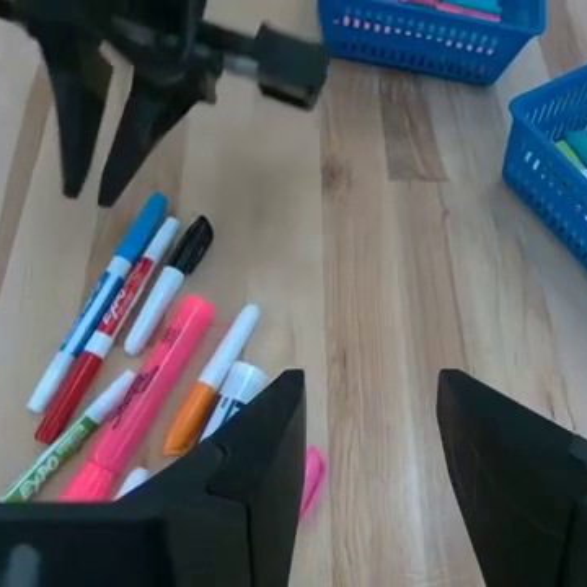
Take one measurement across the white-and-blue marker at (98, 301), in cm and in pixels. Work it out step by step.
Physical span ≈ 13.5 cm
Opposite edges: (31, 410), (163, 196)
Apparent span = √((163 − 31)² + (410 − 196)²) = 251 px
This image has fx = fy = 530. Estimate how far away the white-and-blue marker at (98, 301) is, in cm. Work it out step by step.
Distance = focal length × physical span ÷ apparent span = 530 × 13.5 ÷ 251 = 28.5 cm
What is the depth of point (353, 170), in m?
0.34
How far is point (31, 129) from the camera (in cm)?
33.6
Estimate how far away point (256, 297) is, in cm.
29.7
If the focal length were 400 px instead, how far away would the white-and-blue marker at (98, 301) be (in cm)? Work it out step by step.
Distance = focal length × physical span ÷ apparent span = 400 × 13.5 ÷ 251 = 21.5 cm
